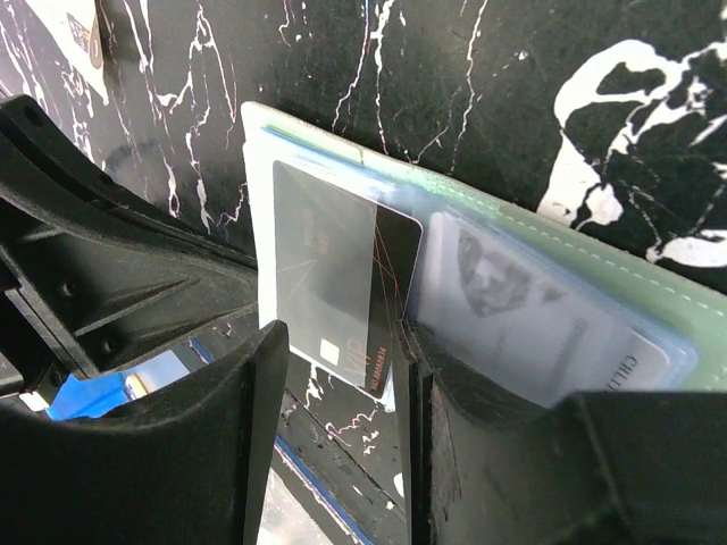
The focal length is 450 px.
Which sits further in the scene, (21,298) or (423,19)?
(21,298)

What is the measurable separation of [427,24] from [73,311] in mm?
157

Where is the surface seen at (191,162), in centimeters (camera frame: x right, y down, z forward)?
(-8.7, -5.7, 22.3)

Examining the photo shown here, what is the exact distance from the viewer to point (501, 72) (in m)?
0.10

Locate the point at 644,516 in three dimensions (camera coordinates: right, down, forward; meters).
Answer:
(0.019, 0.016, 0.030)

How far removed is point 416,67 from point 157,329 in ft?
0.48

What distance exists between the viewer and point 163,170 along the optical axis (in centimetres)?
25.1

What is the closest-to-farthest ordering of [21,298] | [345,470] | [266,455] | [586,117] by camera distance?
[586,117]
[266,455]
[21,298]
[345,470]

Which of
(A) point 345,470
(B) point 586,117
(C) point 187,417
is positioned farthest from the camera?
(A) point 345,470

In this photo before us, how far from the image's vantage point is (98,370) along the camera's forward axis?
17.5cm

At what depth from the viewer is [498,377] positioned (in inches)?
4.86

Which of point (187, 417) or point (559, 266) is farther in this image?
point (559, 266)

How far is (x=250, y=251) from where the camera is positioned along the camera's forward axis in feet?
0.71

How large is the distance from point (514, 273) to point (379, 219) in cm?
4.2

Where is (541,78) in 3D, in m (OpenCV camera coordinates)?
(0.037, -0.041, 0.092)

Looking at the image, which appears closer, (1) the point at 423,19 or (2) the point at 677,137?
(2) the point at 677,137

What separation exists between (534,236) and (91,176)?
0.16 metres

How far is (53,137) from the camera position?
0.545 feet

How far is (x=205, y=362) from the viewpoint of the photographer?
355mm

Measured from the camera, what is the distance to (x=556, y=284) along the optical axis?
0.10 m

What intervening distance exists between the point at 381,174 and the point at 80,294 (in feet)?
0.42

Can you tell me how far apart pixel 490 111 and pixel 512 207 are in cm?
2.3

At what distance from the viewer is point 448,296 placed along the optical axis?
4.89 inches
